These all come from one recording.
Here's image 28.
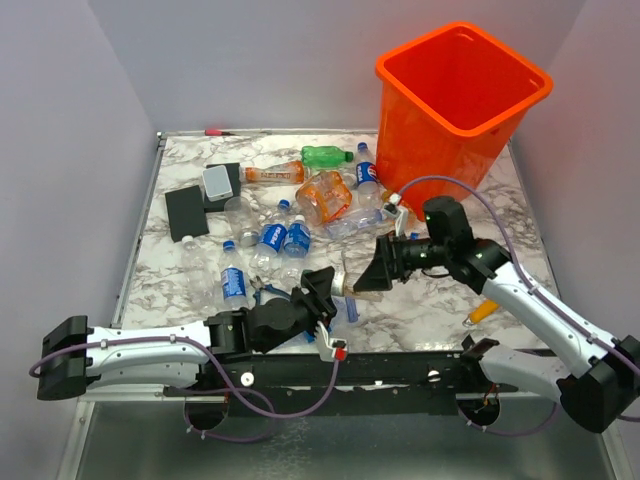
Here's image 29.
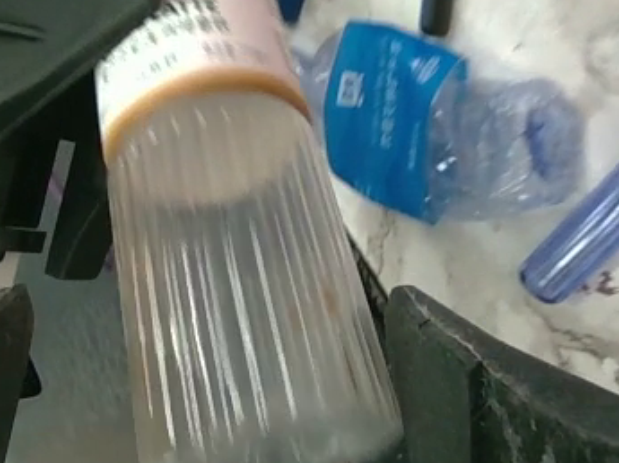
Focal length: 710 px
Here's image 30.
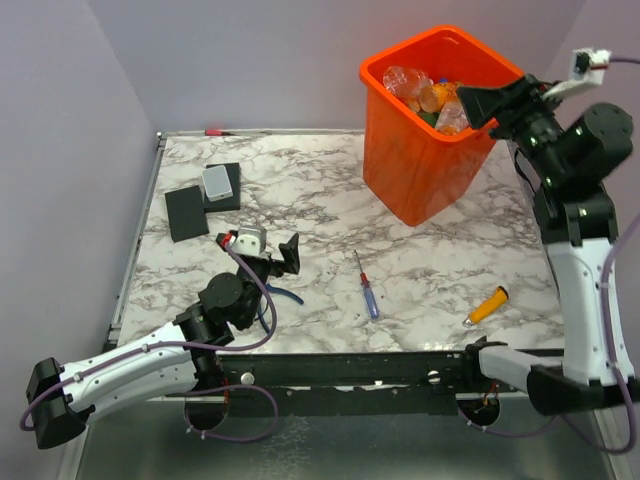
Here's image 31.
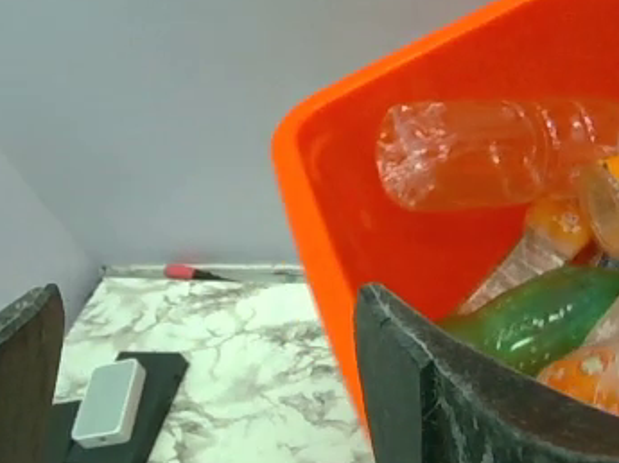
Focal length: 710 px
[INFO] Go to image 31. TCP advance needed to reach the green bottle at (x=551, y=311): 12.3 cm.
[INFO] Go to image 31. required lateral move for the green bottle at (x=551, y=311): Right.
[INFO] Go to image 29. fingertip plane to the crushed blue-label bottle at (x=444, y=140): 13.7 cm.
